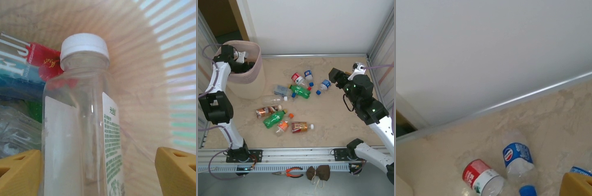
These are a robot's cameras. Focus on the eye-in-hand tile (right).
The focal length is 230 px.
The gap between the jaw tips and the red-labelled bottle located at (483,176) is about 402 mm.
